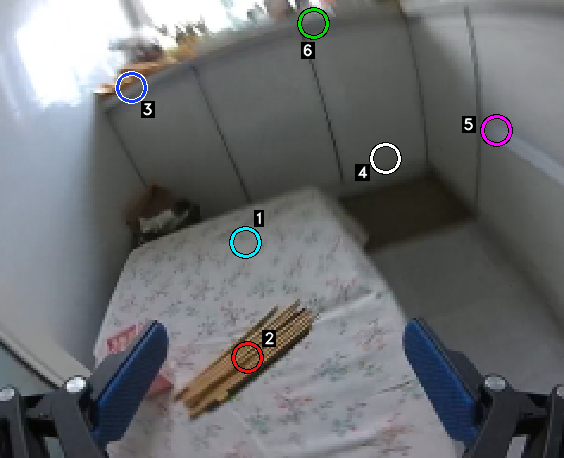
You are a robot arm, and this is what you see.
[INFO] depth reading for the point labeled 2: 41.6 cm
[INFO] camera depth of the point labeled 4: 114.0 cm
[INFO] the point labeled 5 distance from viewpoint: 59.3 cm
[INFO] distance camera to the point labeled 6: 82.4 cm
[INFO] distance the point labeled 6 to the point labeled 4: 61.8 cm
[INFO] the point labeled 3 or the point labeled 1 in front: the point labeled 1
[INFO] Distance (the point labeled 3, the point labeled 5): 120.4 cm
